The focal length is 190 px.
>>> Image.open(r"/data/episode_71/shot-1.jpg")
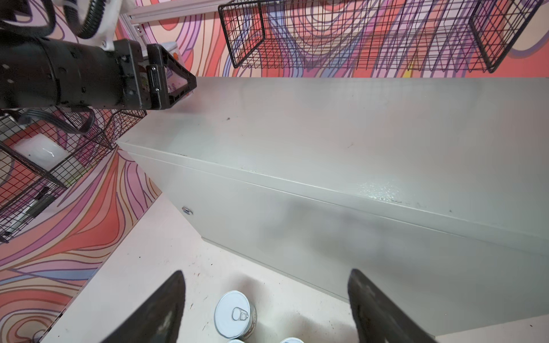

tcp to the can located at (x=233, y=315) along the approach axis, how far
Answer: About 15.7 cm
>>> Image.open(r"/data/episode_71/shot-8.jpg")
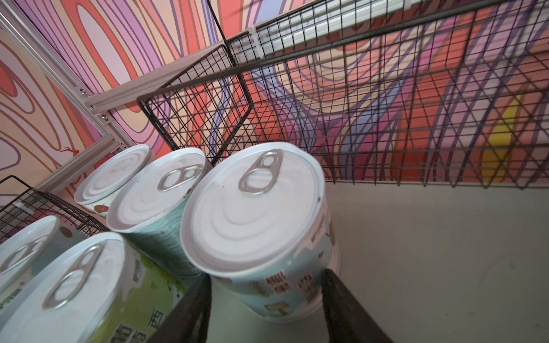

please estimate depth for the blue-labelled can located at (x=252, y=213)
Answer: About 8.9 cm
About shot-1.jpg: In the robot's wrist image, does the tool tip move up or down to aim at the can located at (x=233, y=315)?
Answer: Down
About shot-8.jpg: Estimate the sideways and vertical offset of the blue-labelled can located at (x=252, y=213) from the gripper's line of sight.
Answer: 0.4 cm to the left / 3.1 cm up
